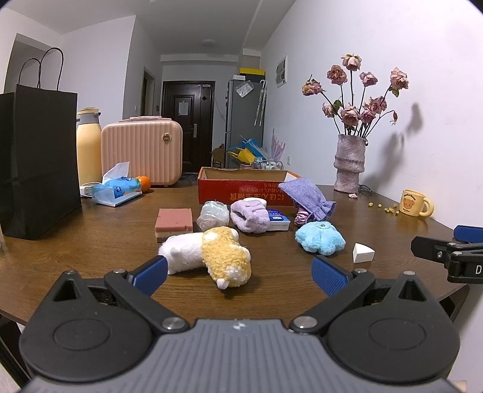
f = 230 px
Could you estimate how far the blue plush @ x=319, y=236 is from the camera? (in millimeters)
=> 393 millimetres
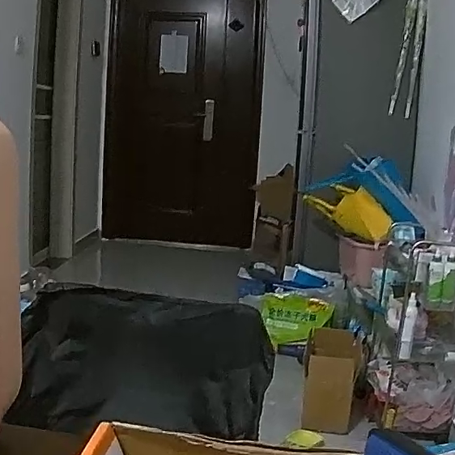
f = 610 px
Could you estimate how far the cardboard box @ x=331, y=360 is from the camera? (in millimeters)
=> 1943 millimetres
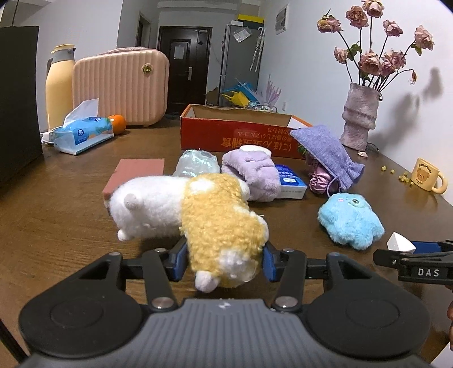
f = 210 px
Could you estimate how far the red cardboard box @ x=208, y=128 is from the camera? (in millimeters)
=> 421 millimetres
